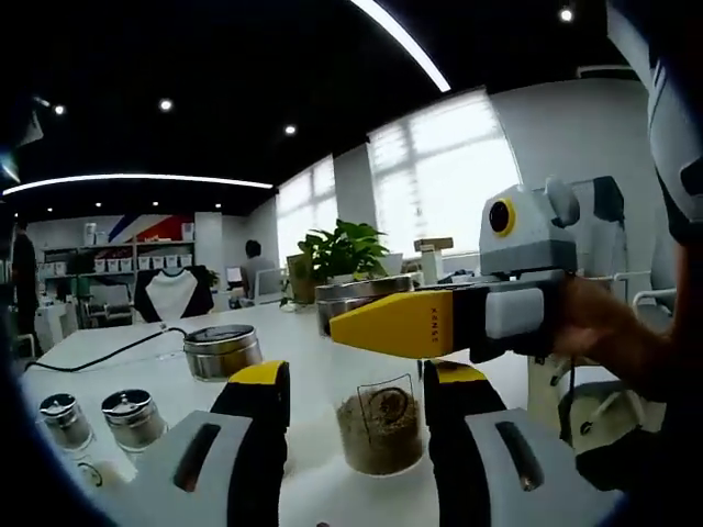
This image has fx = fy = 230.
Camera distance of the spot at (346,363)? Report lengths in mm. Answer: 101
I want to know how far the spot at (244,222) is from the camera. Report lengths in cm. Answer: 504.7
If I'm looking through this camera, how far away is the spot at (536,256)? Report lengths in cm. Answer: 11.3
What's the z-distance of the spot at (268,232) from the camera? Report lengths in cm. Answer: 451.7
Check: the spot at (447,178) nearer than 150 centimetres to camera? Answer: no
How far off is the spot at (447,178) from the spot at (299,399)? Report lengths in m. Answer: 2.465
